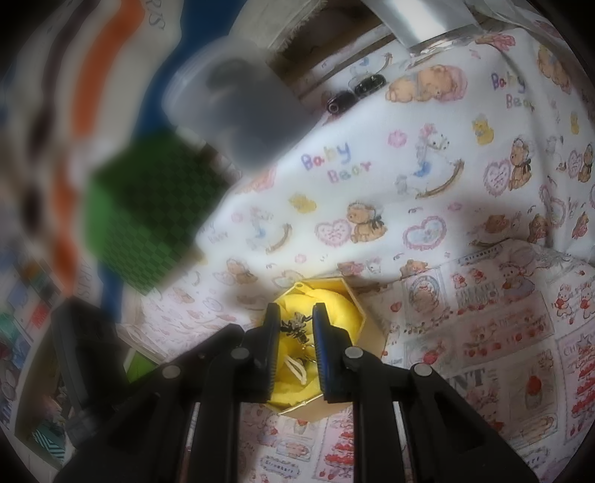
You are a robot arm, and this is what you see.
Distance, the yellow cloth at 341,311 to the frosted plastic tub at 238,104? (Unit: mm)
171 millimeters
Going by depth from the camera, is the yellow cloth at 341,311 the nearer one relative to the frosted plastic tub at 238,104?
no
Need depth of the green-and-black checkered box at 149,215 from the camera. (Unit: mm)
183 millimeters
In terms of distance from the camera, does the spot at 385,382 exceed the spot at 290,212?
no
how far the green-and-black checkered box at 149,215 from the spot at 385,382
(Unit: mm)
221 millimeters
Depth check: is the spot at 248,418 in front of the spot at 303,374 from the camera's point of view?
no
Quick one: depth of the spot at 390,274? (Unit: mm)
188 millimeters
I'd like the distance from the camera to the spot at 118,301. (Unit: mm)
367 millimeters
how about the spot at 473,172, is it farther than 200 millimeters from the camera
no
